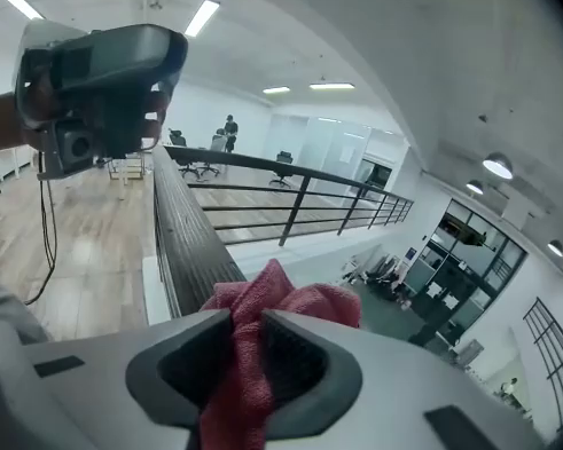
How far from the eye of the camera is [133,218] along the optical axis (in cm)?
169.2

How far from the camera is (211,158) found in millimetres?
1029

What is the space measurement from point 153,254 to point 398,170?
16.820 feet

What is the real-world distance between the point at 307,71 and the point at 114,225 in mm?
6119

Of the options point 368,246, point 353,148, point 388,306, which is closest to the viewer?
point 368,246

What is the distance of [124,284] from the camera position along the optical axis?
970 mm

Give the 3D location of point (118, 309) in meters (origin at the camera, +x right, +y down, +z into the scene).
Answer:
(-1.098, 0.600, 0.797)

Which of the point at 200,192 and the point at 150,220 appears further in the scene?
the point at 200,192

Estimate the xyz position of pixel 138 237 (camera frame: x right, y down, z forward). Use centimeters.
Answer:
(-150.6, 13.1, 145.0)

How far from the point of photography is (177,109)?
468.8cm

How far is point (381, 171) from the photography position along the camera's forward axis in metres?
7.653

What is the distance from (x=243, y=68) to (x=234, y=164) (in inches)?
256.88

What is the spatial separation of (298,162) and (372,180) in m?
4.073

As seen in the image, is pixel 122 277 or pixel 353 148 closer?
pixel 122 277

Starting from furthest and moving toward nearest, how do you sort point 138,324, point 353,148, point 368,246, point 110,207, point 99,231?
point 353,148
point 368,246
point 110,207
point 99,231
point 138,324

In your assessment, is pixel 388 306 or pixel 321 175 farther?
pixel 388 306

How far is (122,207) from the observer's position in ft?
5.815

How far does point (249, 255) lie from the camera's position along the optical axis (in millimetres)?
1708

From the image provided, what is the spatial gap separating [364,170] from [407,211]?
283.6 cm

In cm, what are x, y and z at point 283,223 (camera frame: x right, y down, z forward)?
(2.7, -1.3, 191.4)

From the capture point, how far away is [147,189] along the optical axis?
2.471 metres

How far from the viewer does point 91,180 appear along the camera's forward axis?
2078mm

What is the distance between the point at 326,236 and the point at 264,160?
1827 mm
